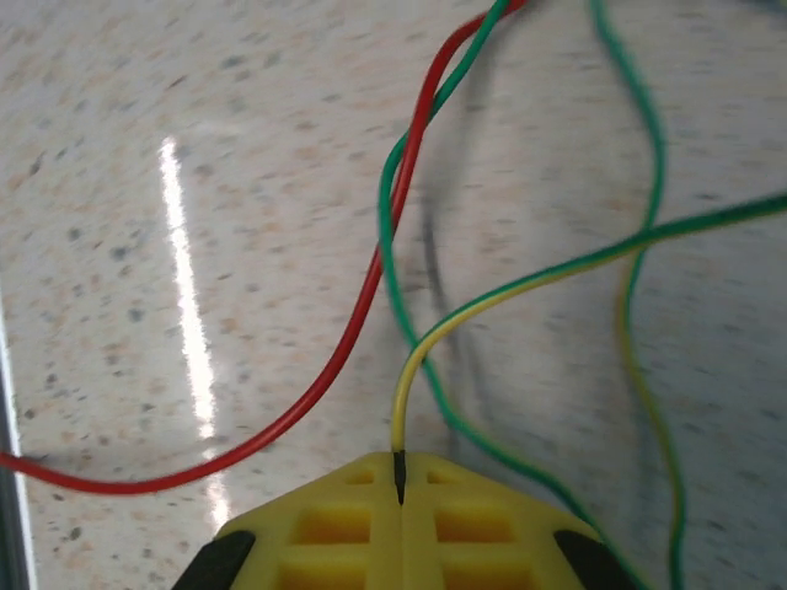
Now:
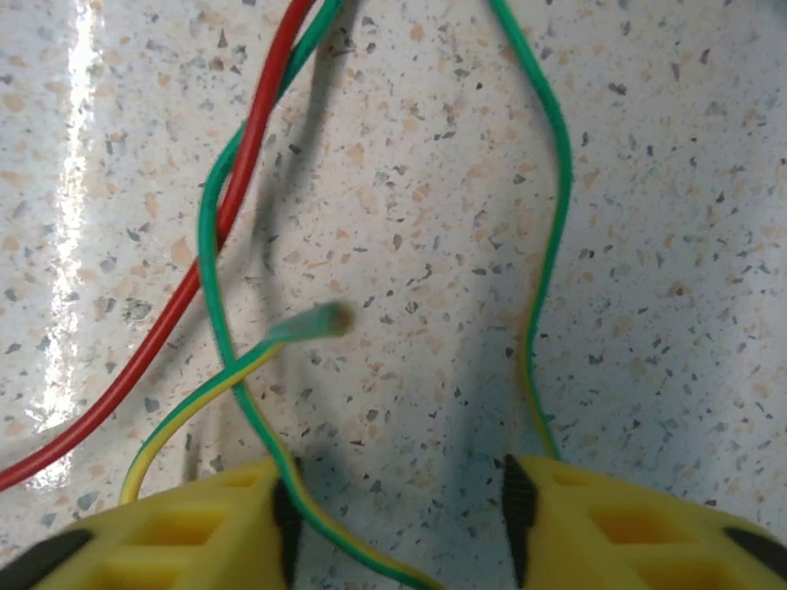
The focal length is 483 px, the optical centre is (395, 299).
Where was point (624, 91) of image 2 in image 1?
[713, 197]
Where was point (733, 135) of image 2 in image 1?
out of view
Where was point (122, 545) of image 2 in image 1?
on the gripper
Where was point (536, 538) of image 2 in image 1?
on the gripper
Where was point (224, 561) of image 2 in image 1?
on the gripper
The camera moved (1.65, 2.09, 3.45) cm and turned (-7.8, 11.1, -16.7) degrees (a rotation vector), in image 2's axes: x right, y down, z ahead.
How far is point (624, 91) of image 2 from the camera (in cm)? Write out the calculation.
In image 1: (713, 197)
Lens distortion: small
Corrected for the turn = (713, 197) rotated by (7.8, -11.1, 16.7) degrees = (622, 218)
Shift in y = 218 − 91 = 127 px
Pixels from centre = 218 − 299 = -81 px
Depth = (focal length × move down − pixels from centre × move ahead) / shift = (483 × 2.09 − (-81) × 3.45) / 127 = (1009.47 − (-279.45)) / 127 = 1288.92 / 127 = 10.1 cm
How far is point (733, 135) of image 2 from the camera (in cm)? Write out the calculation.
In image 1: out of view, so can't triangulate
Estimated depth ≈ 10.7 cm
